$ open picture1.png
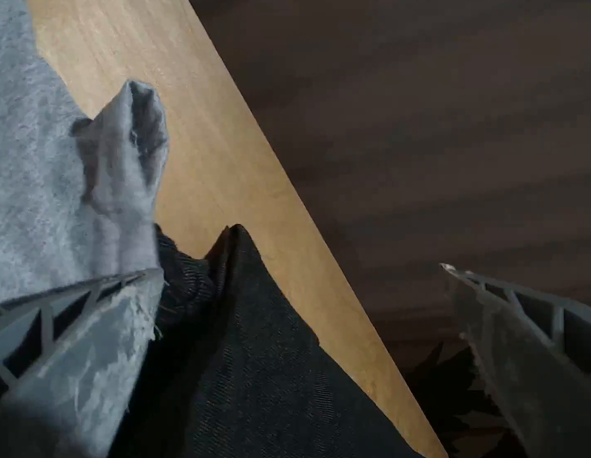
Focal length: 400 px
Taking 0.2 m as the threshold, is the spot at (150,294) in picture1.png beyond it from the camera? No.
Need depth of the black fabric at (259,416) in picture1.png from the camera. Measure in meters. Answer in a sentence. The black fabric at (259,416) in picture1.png lies at roughly 0.207 m from the camera.
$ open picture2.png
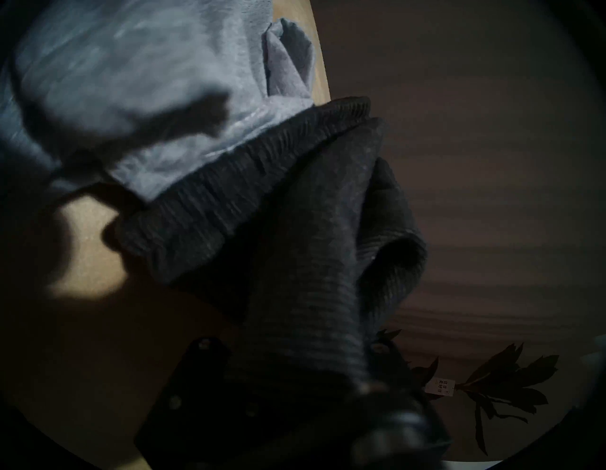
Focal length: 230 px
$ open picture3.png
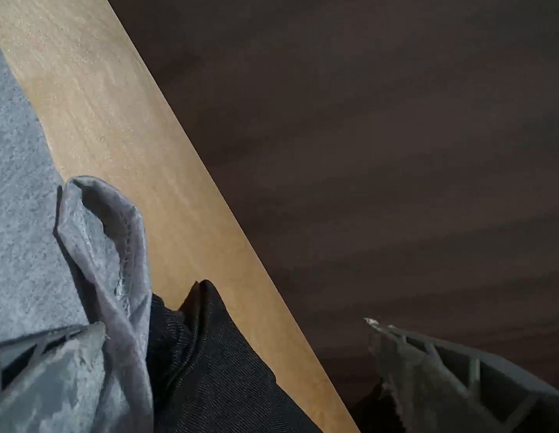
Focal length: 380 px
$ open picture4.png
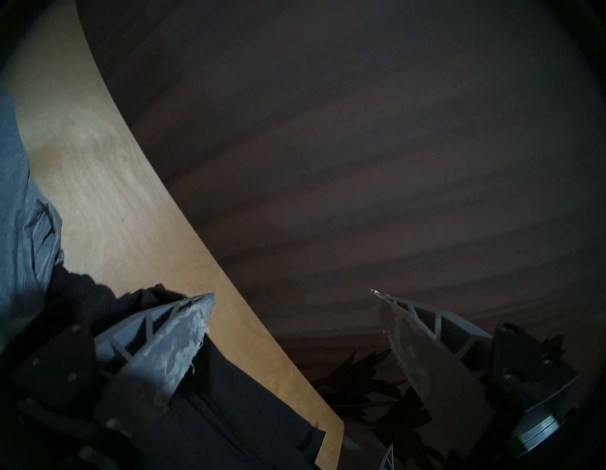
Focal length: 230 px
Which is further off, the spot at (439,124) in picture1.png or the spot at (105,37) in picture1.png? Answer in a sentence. In terms of distance to the camera, between the spot at (439,124) in picture1.png and the spot at (105,37) in picture1.png the larger belongs to the spot at (439,124) in picture1.png.
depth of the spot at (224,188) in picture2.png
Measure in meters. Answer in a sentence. Measured from the camera, the spot at (224,188) in picture2.png is 0.075 m away.
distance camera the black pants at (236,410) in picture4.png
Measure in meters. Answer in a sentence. The black pants at (236,410) in picture4.png has a depth from the camera of 0.233 m.
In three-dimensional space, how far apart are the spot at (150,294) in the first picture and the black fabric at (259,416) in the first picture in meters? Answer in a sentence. A string stretched from the spot at (150,294) in the first picture to the black fabric at (259,416) in the first picture would measure 0.128 m.
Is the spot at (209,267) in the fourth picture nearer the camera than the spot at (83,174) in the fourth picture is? No.
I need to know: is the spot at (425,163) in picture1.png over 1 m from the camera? No.
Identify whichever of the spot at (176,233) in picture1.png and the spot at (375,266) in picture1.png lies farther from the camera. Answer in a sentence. Comparing the spot at (176,233) in picture1.png with the spot at (375,266) in picture1.png, the object at greater depth is the spot at (375,266) in picture1.png.
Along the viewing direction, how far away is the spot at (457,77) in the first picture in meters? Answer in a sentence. The spot at (457,77) in the first picture appears at a camera distance of 0.700 m.
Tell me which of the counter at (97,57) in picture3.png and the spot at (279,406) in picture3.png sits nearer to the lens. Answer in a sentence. The counter at (97,57) in picture3.png and the spot at (279,406) in picture3.png differ in depth, and the closer of them is the counter at (97,57) in picture3.png.
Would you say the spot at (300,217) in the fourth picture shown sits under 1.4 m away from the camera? Yes.
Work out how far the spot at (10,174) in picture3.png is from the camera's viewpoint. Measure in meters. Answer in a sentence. From the lens, the spot at (10,174) in picture3.png is about 0.134 m away.
